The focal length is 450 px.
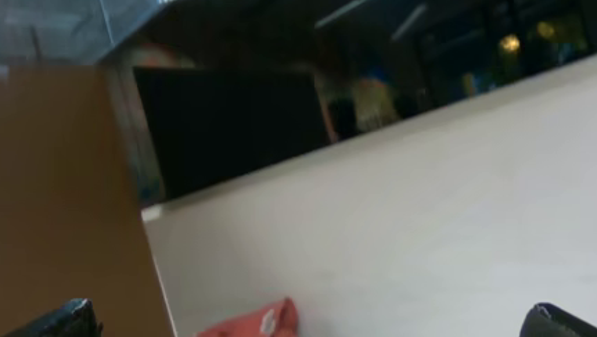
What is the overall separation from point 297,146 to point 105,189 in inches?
24.76

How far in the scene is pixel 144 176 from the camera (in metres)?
1.20

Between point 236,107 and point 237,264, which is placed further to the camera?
point 236,107

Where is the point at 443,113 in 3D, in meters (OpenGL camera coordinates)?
(0.210, 0.080, -0.642)

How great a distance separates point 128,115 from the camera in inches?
51.57

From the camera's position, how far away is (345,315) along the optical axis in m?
0.81

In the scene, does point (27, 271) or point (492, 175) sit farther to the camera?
point (27, 271)

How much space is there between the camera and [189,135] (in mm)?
1197

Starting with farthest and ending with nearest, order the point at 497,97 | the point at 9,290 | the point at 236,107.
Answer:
1. the point at 236,107
2. the point at 9,290
3. the point at 497,97

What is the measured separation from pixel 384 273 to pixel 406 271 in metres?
0.04

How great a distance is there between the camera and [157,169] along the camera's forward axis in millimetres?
1122

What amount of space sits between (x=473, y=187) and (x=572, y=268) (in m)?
0.16

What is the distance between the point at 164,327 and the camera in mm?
1165

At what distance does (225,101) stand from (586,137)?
99.8 centimetres

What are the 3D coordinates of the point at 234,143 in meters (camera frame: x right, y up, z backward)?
(-0.185, 0.073, -1.318)

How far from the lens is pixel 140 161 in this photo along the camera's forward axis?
122.1 cm

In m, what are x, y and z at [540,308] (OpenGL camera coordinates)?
(0.049, -0.028, -0.089)

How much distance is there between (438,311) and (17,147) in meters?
0.95

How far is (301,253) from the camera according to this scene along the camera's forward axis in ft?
2.80

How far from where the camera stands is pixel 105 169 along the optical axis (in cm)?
115.9

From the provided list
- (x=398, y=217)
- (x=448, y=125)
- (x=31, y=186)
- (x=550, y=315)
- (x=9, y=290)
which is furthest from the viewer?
(x=31, y=186)

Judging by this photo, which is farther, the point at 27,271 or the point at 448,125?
the point at 27,271

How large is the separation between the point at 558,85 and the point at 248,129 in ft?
3.17
